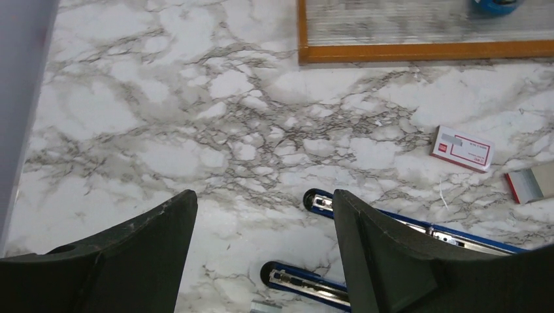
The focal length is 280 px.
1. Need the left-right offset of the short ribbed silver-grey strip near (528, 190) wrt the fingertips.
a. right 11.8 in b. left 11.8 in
a.
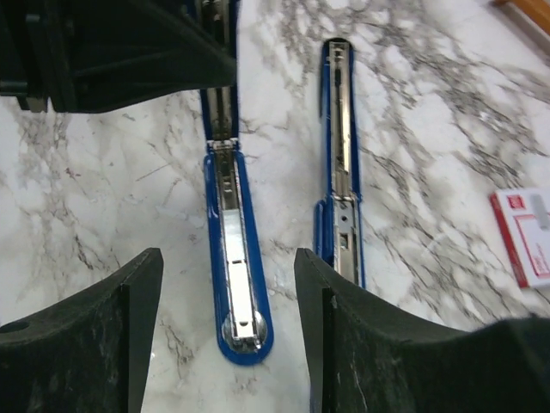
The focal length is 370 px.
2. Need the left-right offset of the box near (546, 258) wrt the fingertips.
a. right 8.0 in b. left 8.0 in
a.
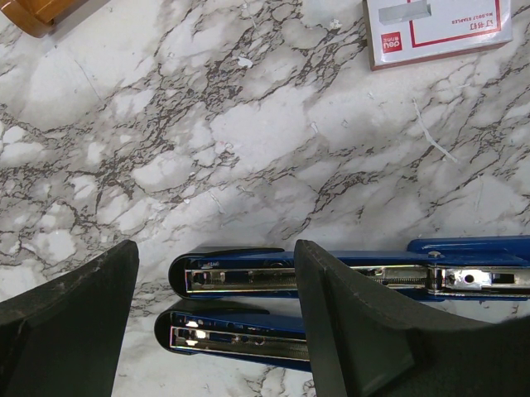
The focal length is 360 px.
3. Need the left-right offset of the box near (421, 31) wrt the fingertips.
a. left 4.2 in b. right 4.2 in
b.
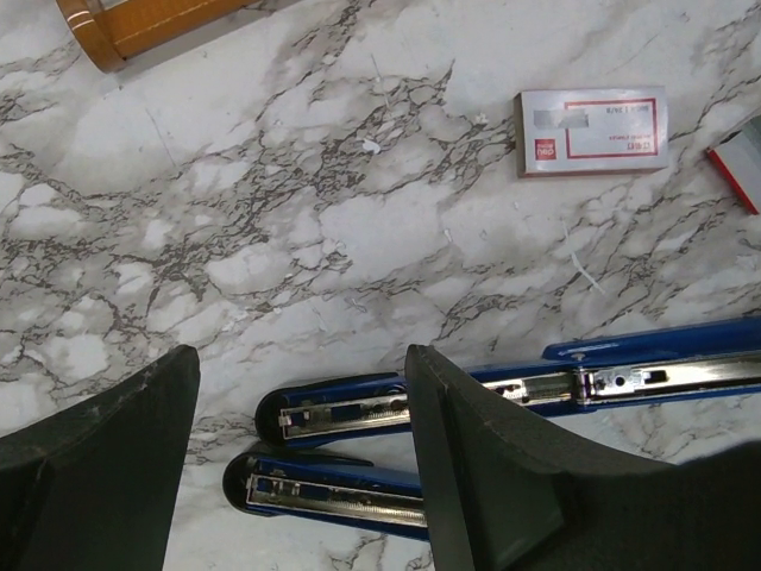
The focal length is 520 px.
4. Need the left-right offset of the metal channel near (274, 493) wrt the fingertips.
left 0.7 in
